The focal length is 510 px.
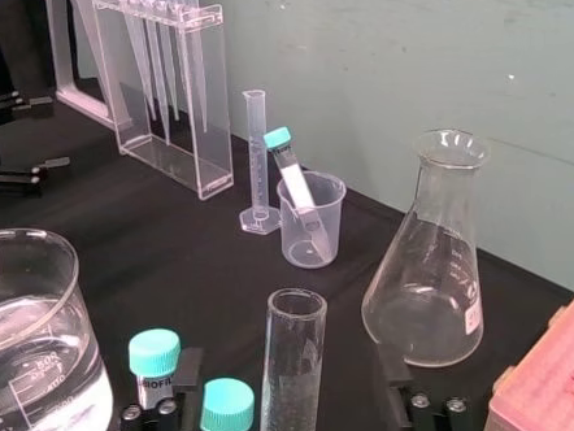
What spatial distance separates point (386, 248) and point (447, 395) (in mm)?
153

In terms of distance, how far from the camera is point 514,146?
2.243 ft

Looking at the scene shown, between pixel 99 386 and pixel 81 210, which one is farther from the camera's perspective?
pixel 81 210

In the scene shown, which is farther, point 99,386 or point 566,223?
point 566,223

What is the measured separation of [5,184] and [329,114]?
2.007 ft

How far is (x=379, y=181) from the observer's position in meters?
0.883

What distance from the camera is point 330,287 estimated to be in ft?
1.416

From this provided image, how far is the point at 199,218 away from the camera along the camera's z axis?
510mm

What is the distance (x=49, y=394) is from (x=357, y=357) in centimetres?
20.7

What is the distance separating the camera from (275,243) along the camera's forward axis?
0.480 meters

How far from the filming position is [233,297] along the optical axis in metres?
0.423

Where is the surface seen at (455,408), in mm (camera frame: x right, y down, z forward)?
(48, 55, 152)

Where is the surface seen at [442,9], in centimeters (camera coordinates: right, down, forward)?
(20.4, -27.2, 66.8)

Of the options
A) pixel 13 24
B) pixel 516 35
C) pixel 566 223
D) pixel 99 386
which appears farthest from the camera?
pixel 13 24

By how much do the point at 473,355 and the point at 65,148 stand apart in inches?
20.30

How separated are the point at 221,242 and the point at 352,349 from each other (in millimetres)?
164

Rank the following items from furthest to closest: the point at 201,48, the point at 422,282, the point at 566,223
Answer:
the point at 566,223 → the point at 201,48 → the point at 422,282

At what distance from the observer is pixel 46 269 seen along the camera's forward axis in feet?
0.976

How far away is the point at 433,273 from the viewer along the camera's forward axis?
1.099 ft

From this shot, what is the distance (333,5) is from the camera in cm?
79.1

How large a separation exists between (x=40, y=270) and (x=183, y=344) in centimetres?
12.5

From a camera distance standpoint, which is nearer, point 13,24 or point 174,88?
point 174,88

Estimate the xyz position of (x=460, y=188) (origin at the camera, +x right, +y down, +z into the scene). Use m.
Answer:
(0.101, -0.016, 0.303)
